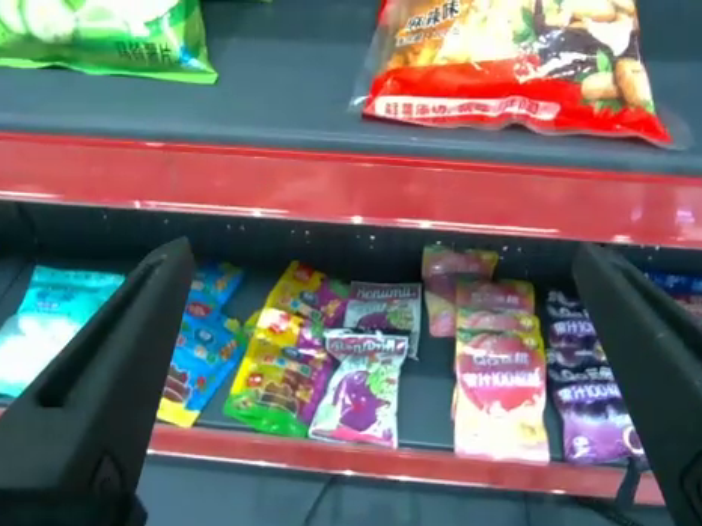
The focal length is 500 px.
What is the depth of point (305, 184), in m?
0.291
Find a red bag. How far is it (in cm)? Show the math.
Pixel: (487, 62)
Opposite edges: (371, 50), (645, 72)
Apparent size = sqrt((645 - 371)^2 + (72 - 50)^2) = 275 px
Real size ≈ 15.9 cm
Distance = focal length * real size / apparent size = 500 * 15.9 / 275 = 28.9 cm
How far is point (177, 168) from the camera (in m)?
0.294
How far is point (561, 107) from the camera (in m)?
0.288
